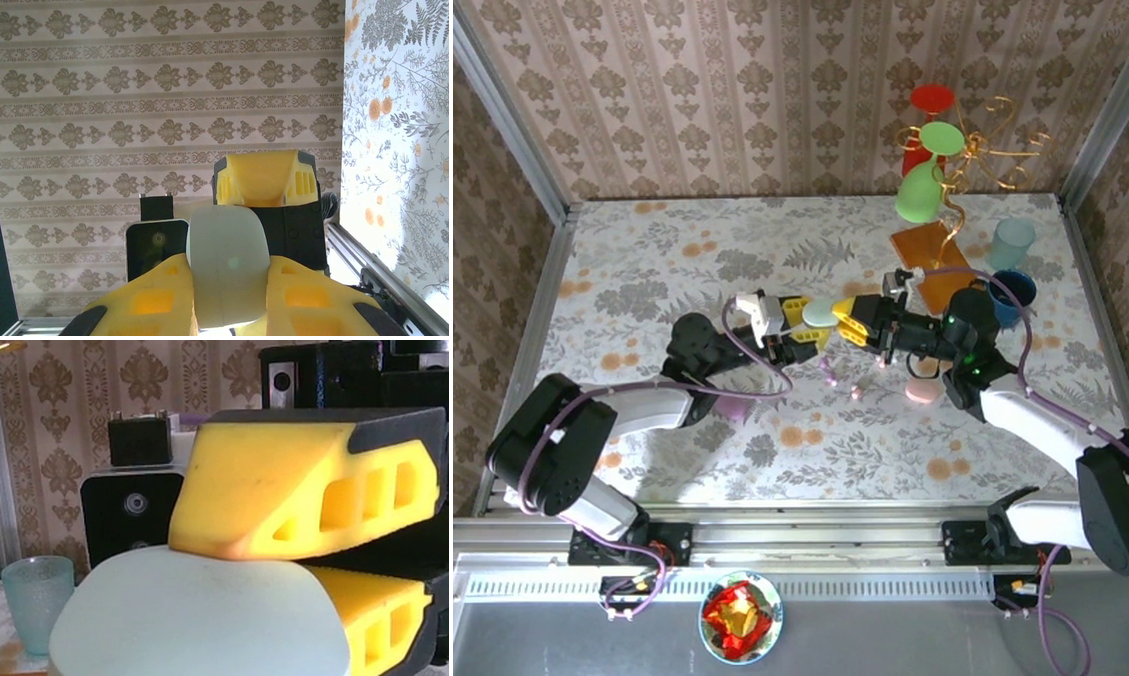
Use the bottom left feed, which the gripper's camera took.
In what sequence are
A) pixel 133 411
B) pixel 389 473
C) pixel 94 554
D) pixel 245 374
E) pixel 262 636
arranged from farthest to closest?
pixel 133 411, pixel 245 374, pixel 94 554, pixel 389 473, pixel 262 636

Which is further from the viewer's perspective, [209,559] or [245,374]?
[245,374]

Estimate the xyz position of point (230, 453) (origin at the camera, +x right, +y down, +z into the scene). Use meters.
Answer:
(0.001, -0.011, 0.104)

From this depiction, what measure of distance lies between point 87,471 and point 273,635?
72.0 centimetres

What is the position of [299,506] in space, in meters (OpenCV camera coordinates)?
(0.013, 0.000, 0.095)

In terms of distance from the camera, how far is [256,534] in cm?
9.0

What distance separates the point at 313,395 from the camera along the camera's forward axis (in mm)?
161

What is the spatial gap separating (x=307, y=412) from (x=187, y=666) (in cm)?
7.0

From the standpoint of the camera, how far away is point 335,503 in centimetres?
10.7

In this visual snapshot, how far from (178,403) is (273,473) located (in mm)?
617

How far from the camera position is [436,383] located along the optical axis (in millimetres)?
137

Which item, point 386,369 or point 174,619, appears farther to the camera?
point 386,369

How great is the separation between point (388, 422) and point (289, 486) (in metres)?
0.03

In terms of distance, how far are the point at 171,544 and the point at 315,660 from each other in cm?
4.0

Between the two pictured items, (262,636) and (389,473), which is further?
(389,473)

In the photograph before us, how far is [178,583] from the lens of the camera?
3.16 inches

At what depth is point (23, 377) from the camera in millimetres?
736

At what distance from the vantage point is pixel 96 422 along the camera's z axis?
0.73 meters

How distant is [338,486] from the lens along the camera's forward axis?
0.11m

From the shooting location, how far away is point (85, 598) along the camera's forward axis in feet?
0.25

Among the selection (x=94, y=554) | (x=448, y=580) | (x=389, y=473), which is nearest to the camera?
(x=389, y=473)

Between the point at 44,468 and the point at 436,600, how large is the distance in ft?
2.35

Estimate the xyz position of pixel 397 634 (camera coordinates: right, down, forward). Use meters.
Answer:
(0.042, 0.031, 0.128)
